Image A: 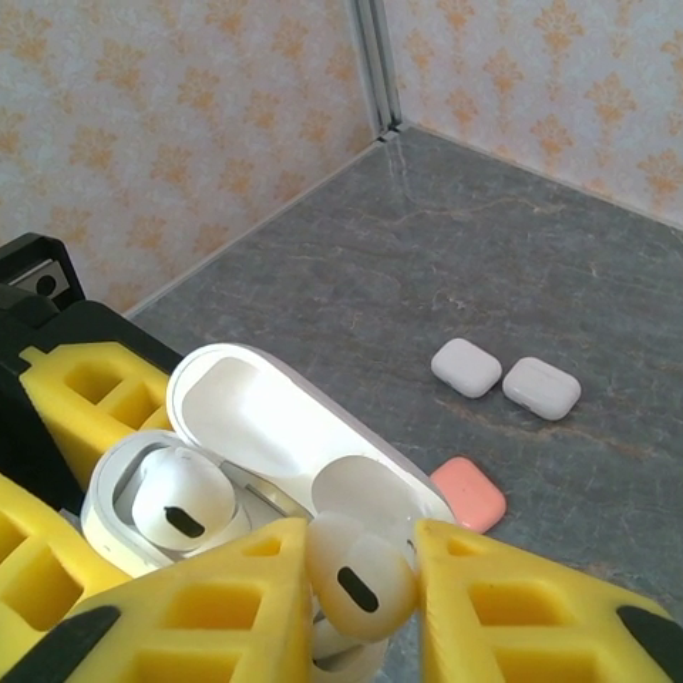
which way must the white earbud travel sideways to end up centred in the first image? right
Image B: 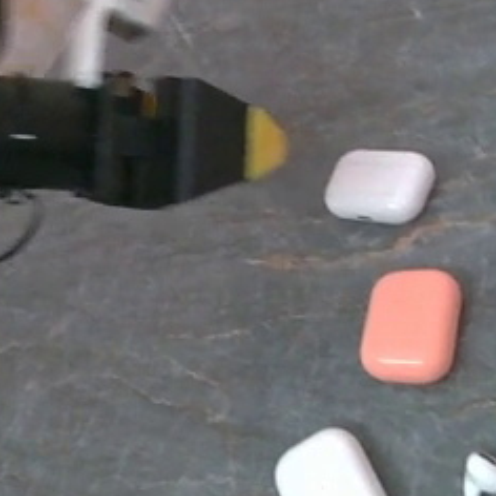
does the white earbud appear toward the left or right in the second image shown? right
